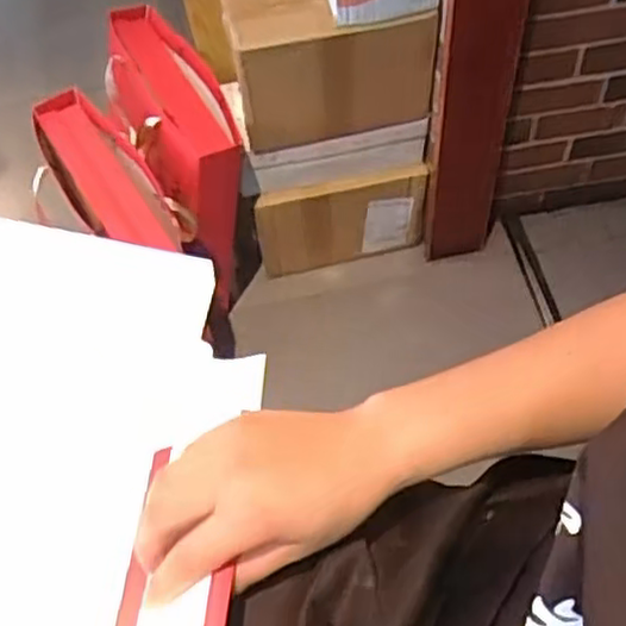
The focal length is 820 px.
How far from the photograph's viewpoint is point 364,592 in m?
0.45

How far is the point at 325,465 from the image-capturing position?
431 millimetres

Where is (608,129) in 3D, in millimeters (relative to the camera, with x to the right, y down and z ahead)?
(467, -291, 1273)

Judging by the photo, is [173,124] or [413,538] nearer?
[413,538]

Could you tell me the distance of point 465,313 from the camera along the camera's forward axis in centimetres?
139.8

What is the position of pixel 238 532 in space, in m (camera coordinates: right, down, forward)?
(-0.038, 0.112, 0.422)

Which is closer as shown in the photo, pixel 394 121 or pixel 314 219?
pixel 394 121

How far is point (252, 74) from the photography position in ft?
3.43

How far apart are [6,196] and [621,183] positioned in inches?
46.91

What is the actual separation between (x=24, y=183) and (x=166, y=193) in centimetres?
60.9

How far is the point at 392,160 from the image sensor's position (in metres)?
1.22

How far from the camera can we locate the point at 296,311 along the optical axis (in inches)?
54.15

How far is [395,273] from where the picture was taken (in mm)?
1381

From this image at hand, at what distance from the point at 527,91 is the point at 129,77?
0.56m

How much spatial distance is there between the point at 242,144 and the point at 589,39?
50.1 centimetres

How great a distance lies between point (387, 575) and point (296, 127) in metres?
0.79

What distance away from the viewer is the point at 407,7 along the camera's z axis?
1.00 m

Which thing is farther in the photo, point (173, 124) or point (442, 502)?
point (173, 124)

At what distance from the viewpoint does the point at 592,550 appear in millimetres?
305

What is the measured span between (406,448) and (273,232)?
2.862 feet

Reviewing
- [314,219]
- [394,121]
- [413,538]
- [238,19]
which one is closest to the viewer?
[413,538]

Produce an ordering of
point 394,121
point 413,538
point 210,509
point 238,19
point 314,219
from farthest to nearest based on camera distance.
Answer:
point 314,219 → point 394,121 → point 238,19 → point 413,538 → point 210,509

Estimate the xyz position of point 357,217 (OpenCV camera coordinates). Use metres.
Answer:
(0.072, -0.154, 1.299)
